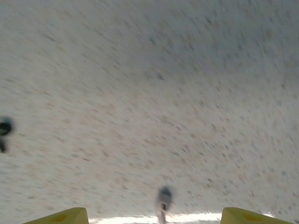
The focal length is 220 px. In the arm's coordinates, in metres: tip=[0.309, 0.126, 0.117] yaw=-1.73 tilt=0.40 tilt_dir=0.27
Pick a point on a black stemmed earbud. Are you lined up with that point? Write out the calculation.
Black stemmed earbud: pixel (1, 132)
Going straight down, the gripper lands at: (174, 164)
Offset right in the image: about -0.171 m
Offset up in the image: about 0.030 m
Image right, in the arm's axes = (cos(yaw), sin(yaw)) = (cos(-1.73), sin(-1.73)) = (-0.159, -0.987)
Image up, in the arm's axes = (-sin(yaw), cos(yaw)) = (0.987, -0.159)
Move = offset right * image right + offset up * image up = -0.171 * (-0.159, -0.987) + 0.030 * (0.987, -0.159) = (0.057, 0.164) m
Target = tip + move = (0.309, 0.126) + (0.057, 0.164) = (0.366, 0.290) m
Length of the move = sqrt(0.057^2 + 0.164^2) = 0.174 m
Lined up (within 0.02 m)? 0.174 >= 0.02, so no
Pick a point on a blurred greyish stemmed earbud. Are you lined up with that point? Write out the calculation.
Blurred greyish stemmed earbud: pixel (162, 204)
Going straight down, the gripper lands at: (174, 164)
Offset right in the image: about -0.011 m
Offset up in the image: about -0.037 m
Image right, in the arm's axes = (cos(yaw), sin(yaw)) = (cos(-1.73), sin(-1.73)) = (-0.159, -0.987)
Image up, in the arm's axes = (-sin(yaw), cos(yaw)) = (0.987, -0.159)
Move = offset right * image right + offset up * image up = -0.011 * (-0.159, -0.987) + (-0.037) * (0.987, -0.159) = (-0.035, 0.017) m
Target = tip + move = (0.309, 0.126) + (-0.035, 0.017) = (0.274, 0.143) m
Length of the move = sqrt((-0.035)^2 + 0.017^2) = 0.039 m
Lined up (within 0.02 m)? 0.039 >= 0.02, so no
